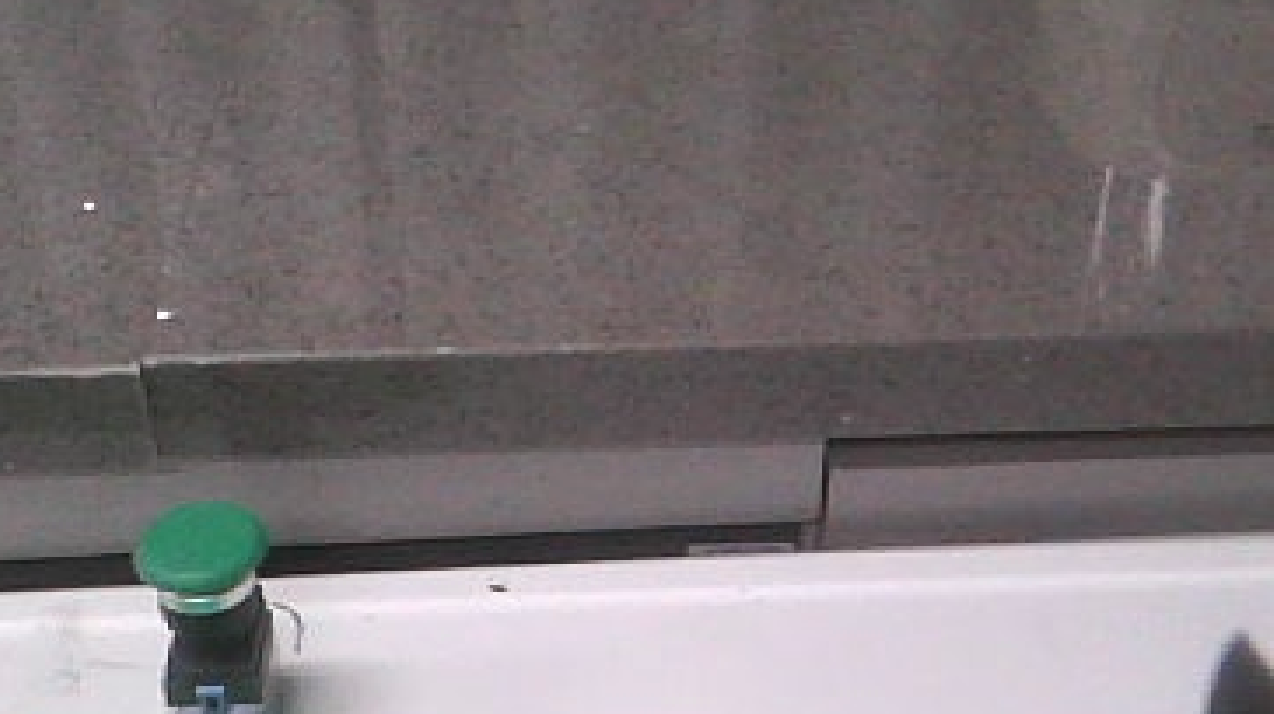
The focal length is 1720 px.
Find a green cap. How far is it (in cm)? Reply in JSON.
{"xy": [204, 547], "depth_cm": 50.8}
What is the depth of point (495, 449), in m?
0.58
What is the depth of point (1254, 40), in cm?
77.4
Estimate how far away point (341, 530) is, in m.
0.61
